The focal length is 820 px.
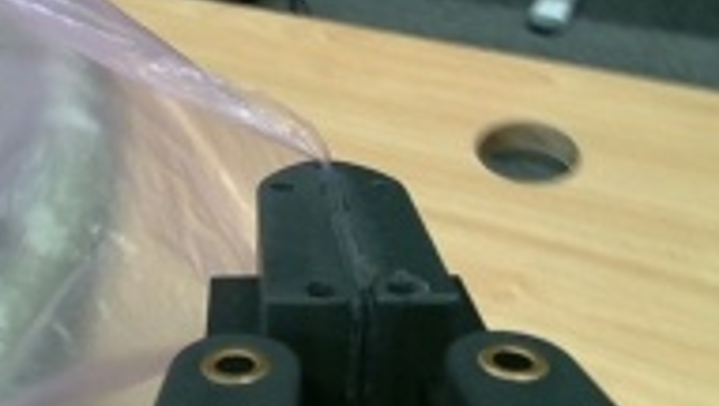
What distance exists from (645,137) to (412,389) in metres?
0.38

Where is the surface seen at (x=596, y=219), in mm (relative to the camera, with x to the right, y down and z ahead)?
(104, 7, 382)

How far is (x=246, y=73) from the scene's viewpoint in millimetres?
475

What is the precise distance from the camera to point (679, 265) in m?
0.36

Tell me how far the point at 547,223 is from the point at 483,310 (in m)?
0.06

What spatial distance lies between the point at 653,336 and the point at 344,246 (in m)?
0.27

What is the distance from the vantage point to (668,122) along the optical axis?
435 mm

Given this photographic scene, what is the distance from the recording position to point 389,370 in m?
0.08

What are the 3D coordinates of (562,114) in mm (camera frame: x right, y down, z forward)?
(104, -47, 440)

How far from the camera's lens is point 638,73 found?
163.0 centimetres

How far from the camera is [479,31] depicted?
5.739 ft

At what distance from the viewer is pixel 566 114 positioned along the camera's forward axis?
440 millimetres

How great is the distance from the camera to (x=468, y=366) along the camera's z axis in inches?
2.79

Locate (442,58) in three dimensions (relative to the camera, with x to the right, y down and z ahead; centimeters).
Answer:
(4.7, -8.5, 48.3)

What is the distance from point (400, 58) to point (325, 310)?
418mm

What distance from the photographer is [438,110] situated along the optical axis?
0.45 meters

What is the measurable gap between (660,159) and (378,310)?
36.5 cm

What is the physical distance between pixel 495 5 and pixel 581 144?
148.3 cm
